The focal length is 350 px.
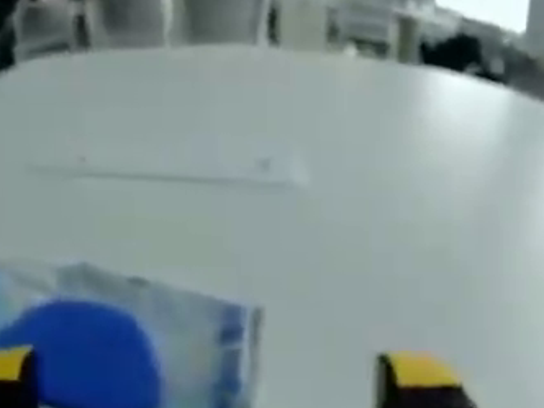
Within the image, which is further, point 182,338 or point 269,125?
point 269,125

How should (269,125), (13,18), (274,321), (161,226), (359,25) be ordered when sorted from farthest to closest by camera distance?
(359,25) > (13,18) > (269,125) > (161,226) > (274,321)

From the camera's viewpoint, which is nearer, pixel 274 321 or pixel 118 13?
pixel 274 321

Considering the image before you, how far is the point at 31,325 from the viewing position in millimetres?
168

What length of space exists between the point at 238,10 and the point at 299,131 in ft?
4.05

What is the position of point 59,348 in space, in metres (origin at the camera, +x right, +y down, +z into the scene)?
(-0.118, 0.086, 0.162)

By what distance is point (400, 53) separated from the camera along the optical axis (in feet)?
9.02

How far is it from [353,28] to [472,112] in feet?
8.03

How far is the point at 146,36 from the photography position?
1974 mm

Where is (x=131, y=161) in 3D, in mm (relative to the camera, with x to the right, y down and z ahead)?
(-148, -46, 348)

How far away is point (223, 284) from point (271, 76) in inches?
18.38

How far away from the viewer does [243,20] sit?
1426mm

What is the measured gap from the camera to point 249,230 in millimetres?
280

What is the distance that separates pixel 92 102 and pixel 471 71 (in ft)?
7.49

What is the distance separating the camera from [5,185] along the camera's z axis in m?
0.30

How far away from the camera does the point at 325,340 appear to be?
206 millimetres

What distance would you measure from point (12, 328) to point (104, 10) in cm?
243.5

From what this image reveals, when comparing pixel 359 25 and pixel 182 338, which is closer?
pixel 182 338

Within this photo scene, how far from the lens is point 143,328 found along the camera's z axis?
0.18 m

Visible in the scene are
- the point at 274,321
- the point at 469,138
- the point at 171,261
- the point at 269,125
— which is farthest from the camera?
the point at 469,138

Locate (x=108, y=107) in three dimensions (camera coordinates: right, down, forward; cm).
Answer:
(-23.8, -14.7, 46.4)

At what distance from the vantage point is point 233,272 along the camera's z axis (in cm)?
24.3

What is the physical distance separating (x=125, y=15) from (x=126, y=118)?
2005 millimetres
